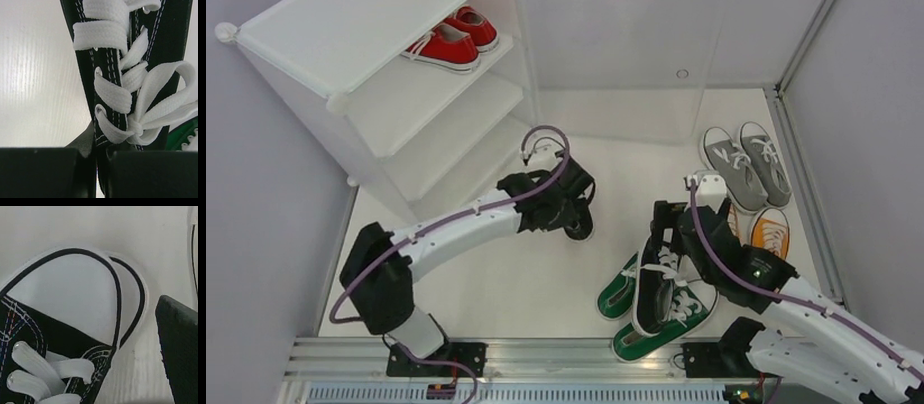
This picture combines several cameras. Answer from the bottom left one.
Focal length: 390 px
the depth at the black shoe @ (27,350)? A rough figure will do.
21cm
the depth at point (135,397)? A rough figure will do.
31cm
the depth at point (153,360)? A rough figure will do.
31cm
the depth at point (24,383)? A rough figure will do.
20cm
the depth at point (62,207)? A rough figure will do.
32cm
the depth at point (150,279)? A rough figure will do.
32cm
